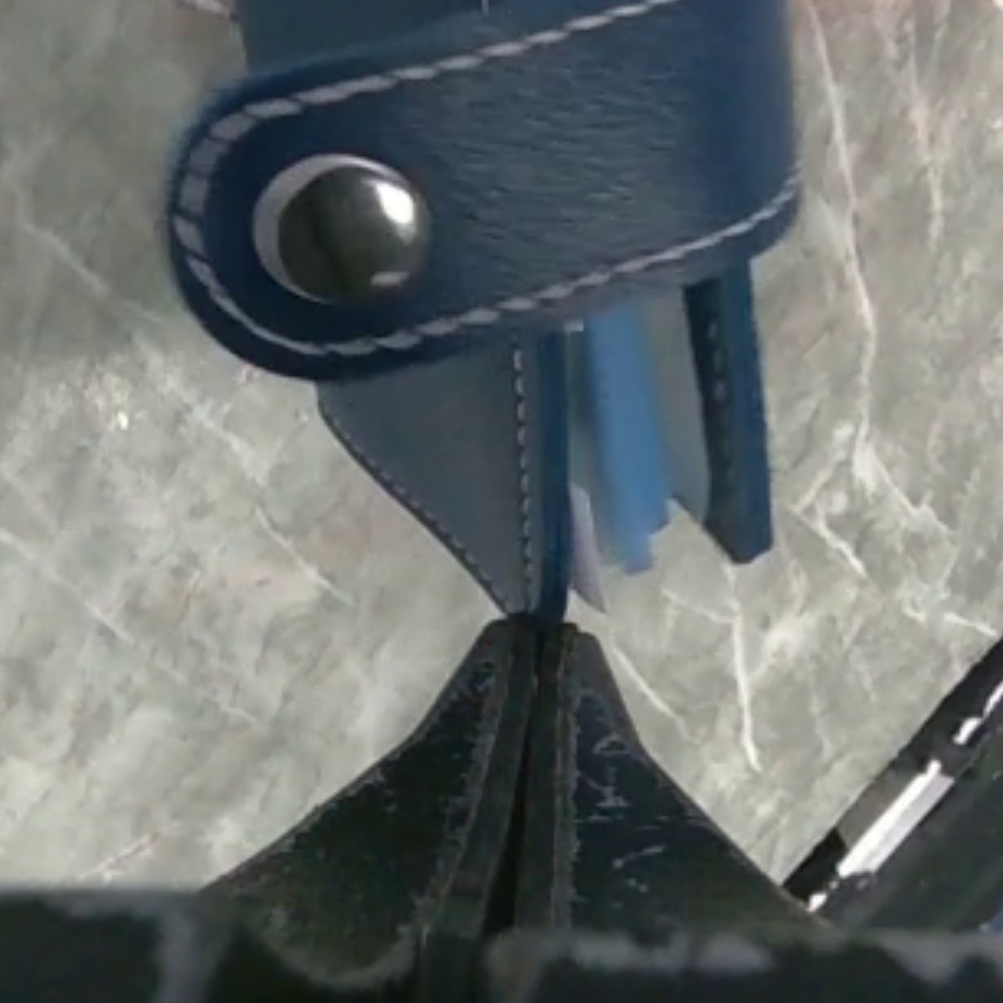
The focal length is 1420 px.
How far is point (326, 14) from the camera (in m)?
0.14
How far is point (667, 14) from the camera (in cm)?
8.4
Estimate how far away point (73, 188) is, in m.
0.16
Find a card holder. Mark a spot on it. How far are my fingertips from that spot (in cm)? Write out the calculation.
Where the fingertips would meet: at (548, 657), depth ≈ 14.9 cm
Card holder: at (490, 162), depth ≈ 8.3 cm
Ahead = object depth - fingertip depth = 8.3 - 14.9 = -6.6 cm
Right of the fingertips ≈ -0.1 cm
Down from the fingertips ≈ -3.7 cm
Straight-line distance = sqrt(ahead^2 + right^2 + down^2) = sqrt((-6.6)^2 + (-0.1)^2 + (-3.7)^2) = 7.6 cm
